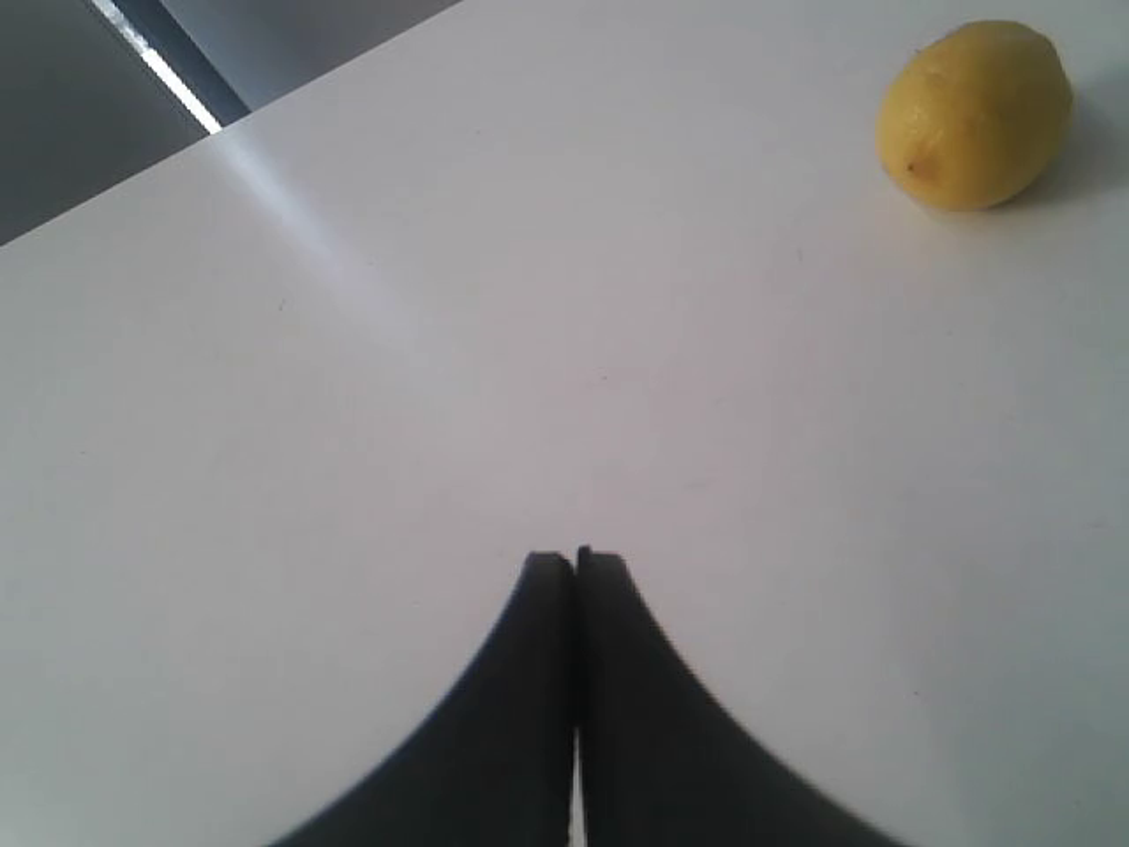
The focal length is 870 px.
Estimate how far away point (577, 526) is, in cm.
28.8
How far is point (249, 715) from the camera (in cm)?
29.8
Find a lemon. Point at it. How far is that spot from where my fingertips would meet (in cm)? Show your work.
Where the fingertips would meet: pixel (574, 615), depth ≈ 12.0 cm
Lemon: pixel (974, 115), depth ≈ 26.7 cm
Ahead = object depth − fingertip depth = 26.7 − 12.0 = 14.7 cm
Right of the fingertips ≈ 12.4 cm
Down from the fingertips ≈ -11.4 cm
Distance = √(ahead² + right² + down²) = √(14.7² + 12.4² + (-11.4)²) = 22.4 cm
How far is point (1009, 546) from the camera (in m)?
0.222
